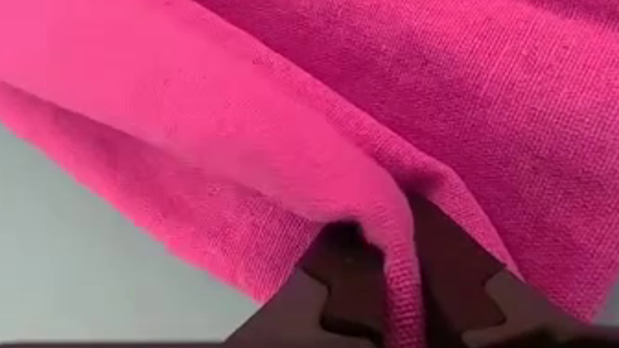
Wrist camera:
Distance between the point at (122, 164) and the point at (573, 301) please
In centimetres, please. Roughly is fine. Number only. 11
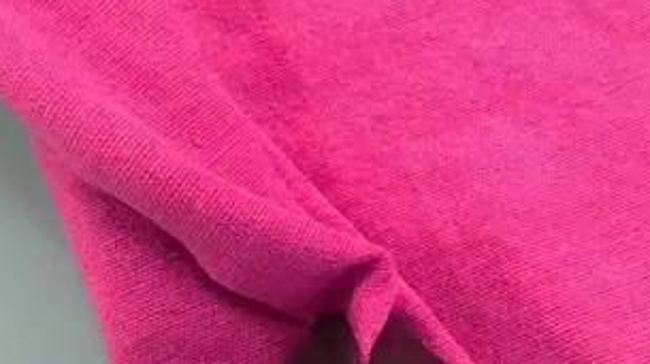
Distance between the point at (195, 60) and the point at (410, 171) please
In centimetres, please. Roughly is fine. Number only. 5
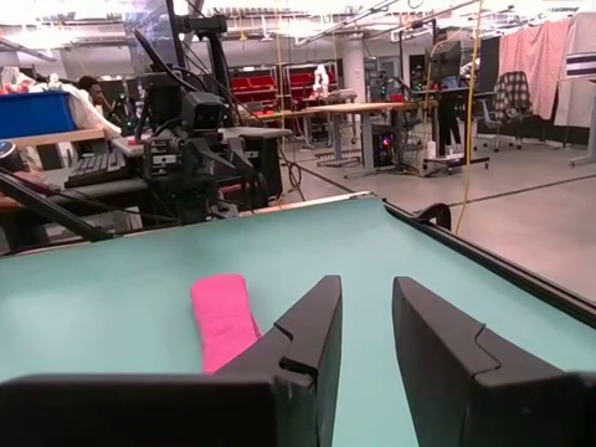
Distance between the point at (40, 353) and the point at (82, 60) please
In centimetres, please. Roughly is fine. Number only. 471
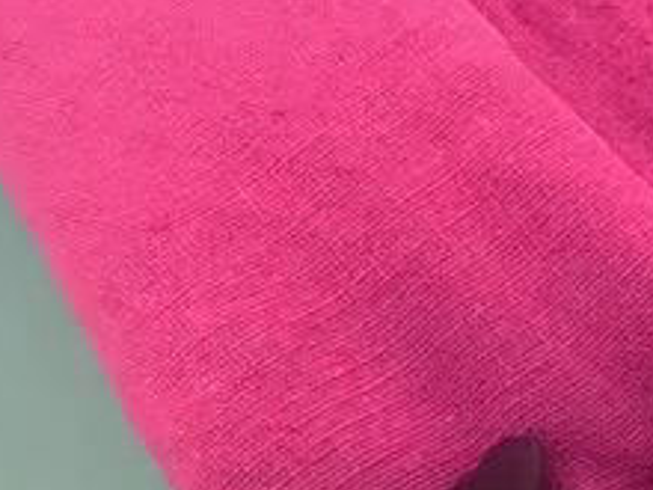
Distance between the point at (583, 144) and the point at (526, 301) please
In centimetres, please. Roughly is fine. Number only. 2
